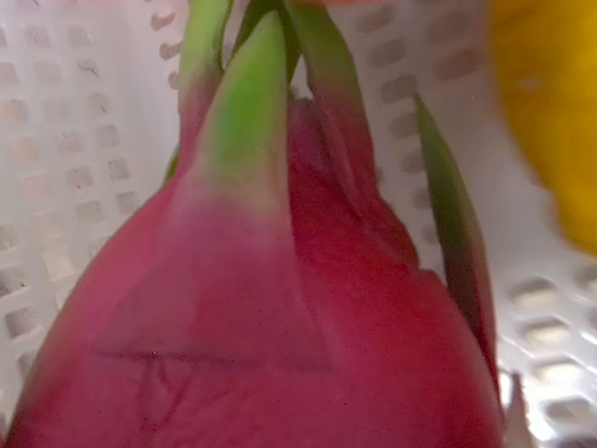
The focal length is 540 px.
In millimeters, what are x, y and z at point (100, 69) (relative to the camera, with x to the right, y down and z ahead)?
(-64, -46, 165)

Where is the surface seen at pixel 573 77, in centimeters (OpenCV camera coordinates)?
(3.5, -1.8, 7.3)

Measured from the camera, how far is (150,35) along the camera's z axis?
0.170 m

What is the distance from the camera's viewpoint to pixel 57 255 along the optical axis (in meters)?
0.145

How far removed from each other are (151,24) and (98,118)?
0.035 meters

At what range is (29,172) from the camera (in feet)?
0.468

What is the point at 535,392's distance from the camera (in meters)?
0.149

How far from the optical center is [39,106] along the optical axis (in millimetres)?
148

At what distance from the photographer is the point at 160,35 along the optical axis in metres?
0.169

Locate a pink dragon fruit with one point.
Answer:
(251,392)

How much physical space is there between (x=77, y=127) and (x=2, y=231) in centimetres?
3.8

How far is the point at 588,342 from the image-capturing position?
0.143 metres

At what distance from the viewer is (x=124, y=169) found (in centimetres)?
16.7

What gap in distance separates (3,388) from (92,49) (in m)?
0.097
